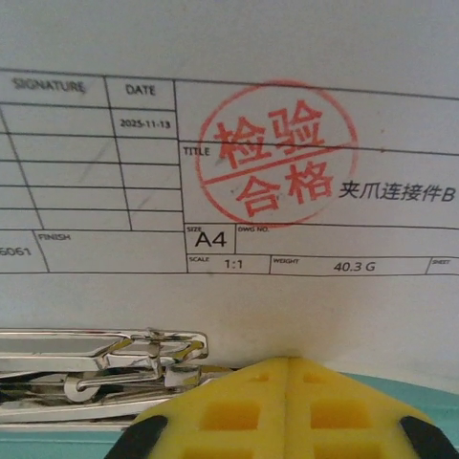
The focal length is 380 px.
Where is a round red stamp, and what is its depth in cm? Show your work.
Location: (281, 136)
Edges: (199, 144), (355, 161)
Size in the image = sqrt((355 - 199)^2 + (161 - 144)^2) = 157 px
Real size: about 2.7 cm
Depth = focal length * real size / size in the image = 380 * 2.7 / 157 = 6.5 cm
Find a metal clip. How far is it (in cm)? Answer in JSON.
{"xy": [52, 380], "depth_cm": 9.2}
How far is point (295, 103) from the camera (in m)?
0.061
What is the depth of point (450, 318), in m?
0.088
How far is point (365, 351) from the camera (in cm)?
9.4
